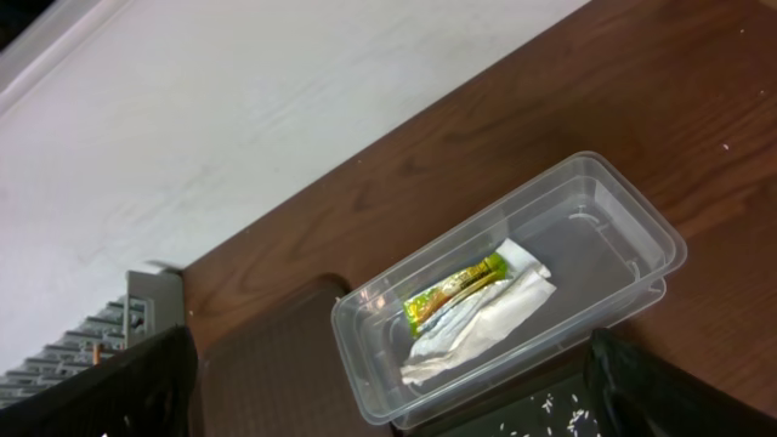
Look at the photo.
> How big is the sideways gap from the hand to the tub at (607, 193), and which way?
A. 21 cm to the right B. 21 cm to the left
A
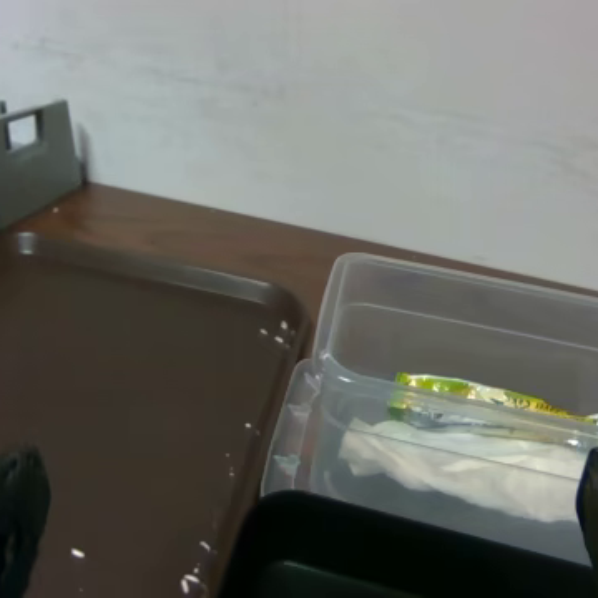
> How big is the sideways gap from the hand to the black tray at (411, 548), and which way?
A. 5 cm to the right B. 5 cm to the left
A
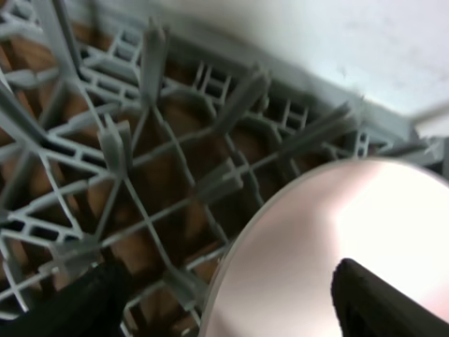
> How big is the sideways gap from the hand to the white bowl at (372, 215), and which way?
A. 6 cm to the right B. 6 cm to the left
A
